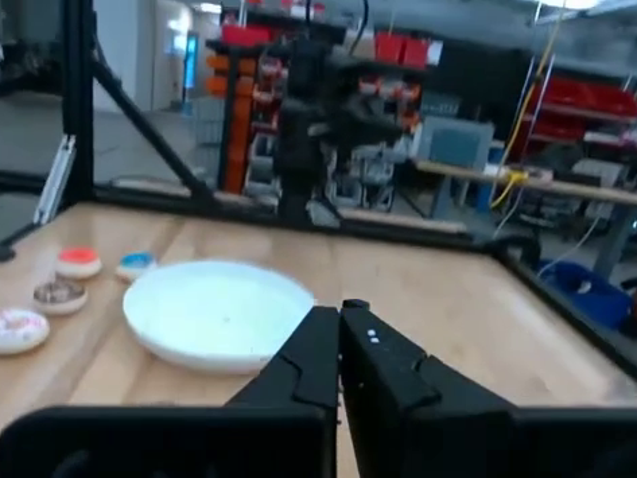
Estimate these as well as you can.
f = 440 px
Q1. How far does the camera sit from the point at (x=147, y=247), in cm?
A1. The depth is 57.9cm.

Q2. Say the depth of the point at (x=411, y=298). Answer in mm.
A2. The camera is 571mm from the point at (x=411, y=298).

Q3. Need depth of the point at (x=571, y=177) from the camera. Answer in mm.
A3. Maybe 2378mm.

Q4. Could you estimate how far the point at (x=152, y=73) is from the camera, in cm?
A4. 397.1cm from the camera.

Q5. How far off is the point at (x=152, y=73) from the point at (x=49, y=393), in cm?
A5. Close to 424.0cm.

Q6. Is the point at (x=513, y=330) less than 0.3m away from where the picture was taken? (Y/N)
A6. N

